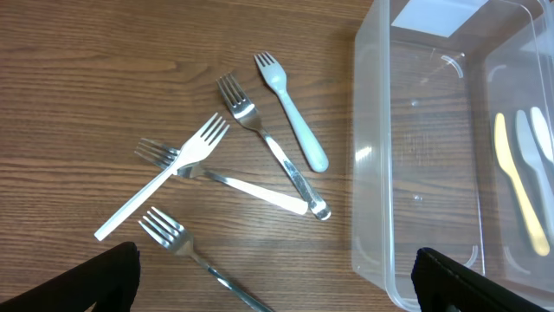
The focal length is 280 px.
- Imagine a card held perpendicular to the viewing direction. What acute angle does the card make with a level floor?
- roughly 16°
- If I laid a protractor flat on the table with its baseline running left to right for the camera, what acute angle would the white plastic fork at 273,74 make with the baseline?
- roughly 62°
